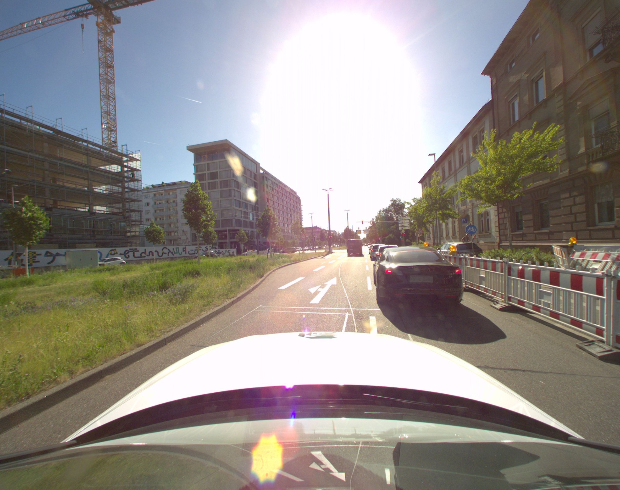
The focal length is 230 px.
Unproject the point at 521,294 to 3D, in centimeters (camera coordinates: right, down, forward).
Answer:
(426, 103, 478)

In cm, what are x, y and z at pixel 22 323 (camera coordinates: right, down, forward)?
(-536, 144, 425)

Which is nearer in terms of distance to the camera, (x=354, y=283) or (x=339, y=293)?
(x=339, y=293)

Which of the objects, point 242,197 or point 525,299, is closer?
point 525,299

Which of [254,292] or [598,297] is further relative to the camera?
[254,292]

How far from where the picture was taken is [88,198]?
39066 millimetres

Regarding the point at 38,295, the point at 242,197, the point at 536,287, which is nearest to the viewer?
the point at 536,287

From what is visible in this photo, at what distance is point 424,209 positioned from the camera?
2244cm

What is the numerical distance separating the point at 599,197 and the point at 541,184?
11.3 feet

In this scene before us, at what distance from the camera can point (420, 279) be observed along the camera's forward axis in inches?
198

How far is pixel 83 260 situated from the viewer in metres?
22.2

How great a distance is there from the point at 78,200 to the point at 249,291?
5320cm

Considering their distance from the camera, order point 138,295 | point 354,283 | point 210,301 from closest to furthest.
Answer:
point 210,301
point 138,295
point 354,283

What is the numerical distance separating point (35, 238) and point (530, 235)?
34934 mm

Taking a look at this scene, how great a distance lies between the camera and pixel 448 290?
481 cm

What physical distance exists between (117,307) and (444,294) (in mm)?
7253

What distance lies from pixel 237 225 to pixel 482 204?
7063cm

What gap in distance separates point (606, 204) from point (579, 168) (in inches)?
93.7

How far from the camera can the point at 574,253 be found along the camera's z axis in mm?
9073

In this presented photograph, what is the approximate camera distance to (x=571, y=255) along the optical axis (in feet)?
29.7

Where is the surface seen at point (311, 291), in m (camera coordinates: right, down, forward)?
(-0.10, 1.58, 7.69)

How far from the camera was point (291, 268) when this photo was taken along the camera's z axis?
50.3ft

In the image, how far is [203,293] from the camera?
22.5 feet
